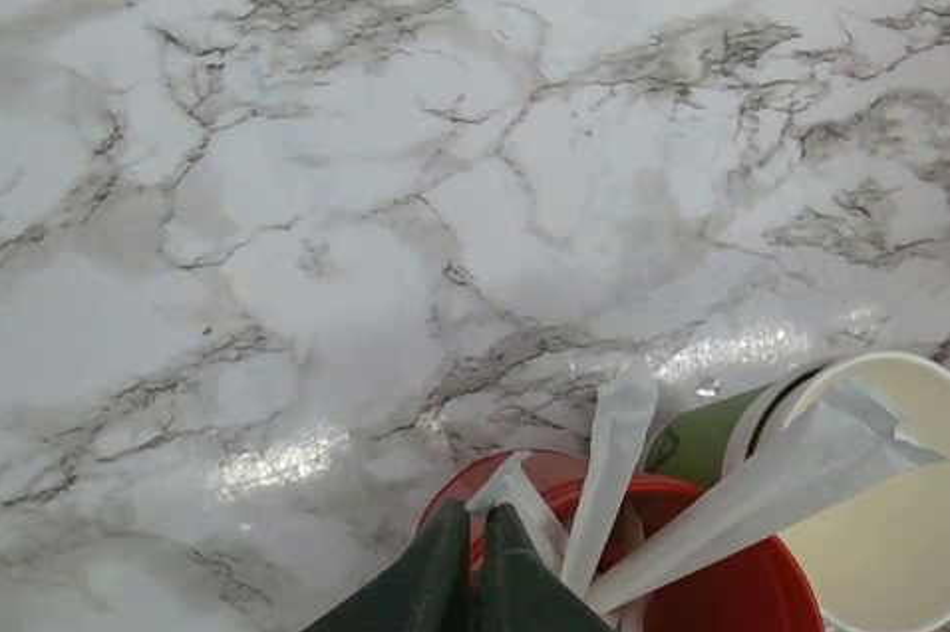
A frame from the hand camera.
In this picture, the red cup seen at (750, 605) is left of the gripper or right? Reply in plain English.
In this image, the red cup seen at (750, 605) sits on the gripper's right.
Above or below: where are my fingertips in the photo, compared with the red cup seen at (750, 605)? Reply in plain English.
In the photo, the fingertips are above the red cup seen at (750, 605).
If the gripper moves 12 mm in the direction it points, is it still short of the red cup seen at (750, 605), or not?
Yep.
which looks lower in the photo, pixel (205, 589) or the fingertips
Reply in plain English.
In the photo, pixel (205, 589) appears lower than the fingertips.
